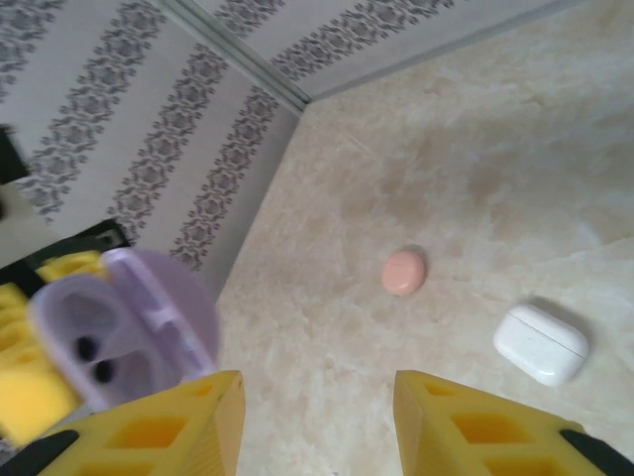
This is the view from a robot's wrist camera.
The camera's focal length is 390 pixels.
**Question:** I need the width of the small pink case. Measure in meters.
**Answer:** The small pink case: about 0.05 metres.

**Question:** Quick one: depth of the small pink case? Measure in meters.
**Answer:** Close to 0.40 metres.

